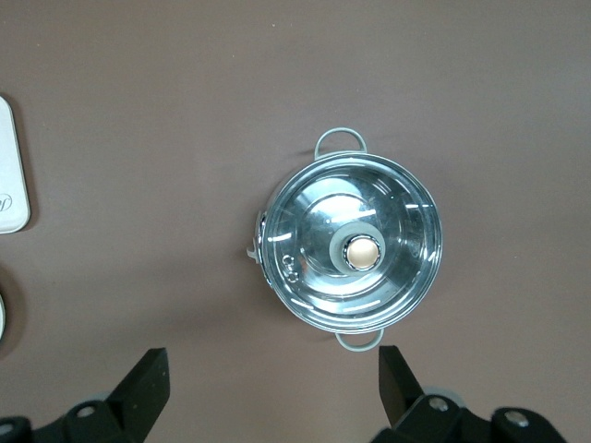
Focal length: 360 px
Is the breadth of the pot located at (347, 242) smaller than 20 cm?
no

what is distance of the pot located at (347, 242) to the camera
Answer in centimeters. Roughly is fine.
About 42 cm.

